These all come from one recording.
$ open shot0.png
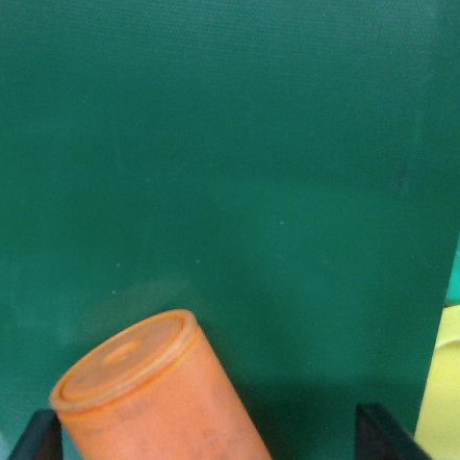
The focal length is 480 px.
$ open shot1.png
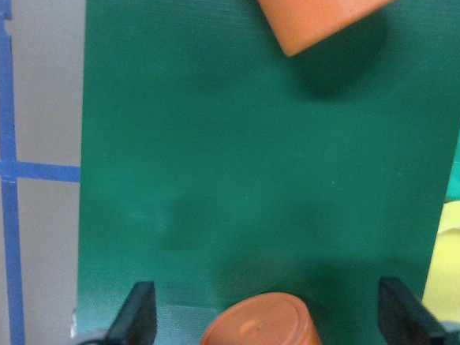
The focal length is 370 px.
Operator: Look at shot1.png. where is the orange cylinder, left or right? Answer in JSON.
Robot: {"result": "right"}
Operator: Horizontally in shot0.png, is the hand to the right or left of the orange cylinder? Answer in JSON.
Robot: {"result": "right"}
